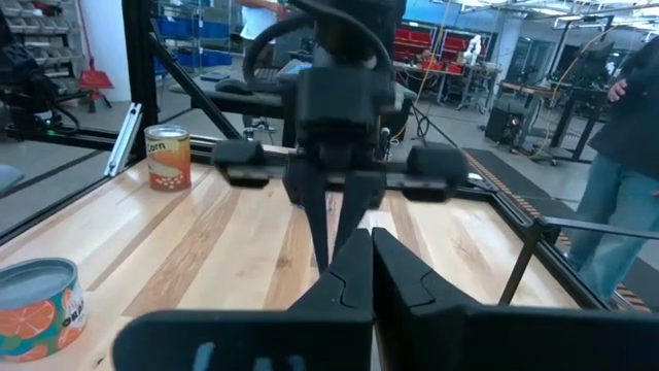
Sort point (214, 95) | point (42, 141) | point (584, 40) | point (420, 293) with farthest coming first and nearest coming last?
1. point (584, 40)
2. point (214, 95)
3. point (42, 141)
4. point (420, 293)

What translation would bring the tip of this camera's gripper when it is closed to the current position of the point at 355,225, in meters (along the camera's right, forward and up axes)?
(0.009, 0.134, -0.009)

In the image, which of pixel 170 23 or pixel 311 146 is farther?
pixel 170 23

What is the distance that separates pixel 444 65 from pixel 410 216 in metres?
4.262

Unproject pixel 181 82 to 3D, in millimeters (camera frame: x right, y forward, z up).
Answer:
(-300, 677, 211)

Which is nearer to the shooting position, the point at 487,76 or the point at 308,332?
the point at 308,332

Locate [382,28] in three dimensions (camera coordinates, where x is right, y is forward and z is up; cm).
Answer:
(3.7, 23.3, 11.1)

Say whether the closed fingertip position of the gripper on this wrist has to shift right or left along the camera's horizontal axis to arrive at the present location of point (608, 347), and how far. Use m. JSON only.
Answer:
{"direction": "right", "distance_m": 0.019}

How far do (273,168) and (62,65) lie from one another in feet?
15.116

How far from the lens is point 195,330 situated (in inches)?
1.37

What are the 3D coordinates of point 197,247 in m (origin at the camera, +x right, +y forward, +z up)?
(-0.179, 0.452, -0.083)

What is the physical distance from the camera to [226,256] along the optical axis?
443 millimetres

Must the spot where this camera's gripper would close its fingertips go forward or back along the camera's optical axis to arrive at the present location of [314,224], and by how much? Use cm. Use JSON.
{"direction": "forward", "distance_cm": 13.2}

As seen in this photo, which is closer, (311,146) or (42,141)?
(311,146)

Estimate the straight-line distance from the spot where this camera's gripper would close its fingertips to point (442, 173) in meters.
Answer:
0.153

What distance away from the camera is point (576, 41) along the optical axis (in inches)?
154.82

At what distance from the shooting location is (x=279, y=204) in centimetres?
60.3

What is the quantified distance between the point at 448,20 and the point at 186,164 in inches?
175.98

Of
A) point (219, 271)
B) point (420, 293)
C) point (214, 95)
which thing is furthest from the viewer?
point (214, 95)

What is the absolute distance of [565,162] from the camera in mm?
4118

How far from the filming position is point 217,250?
45.3 cm

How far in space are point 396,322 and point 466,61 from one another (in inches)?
192.59

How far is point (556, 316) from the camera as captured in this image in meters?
0.034

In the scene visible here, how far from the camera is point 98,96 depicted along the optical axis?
3.834 metres

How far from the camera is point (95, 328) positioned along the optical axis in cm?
31.5

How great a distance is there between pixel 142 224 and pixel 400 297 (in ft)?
1.679

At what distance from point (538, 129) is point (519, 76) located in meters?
0.717
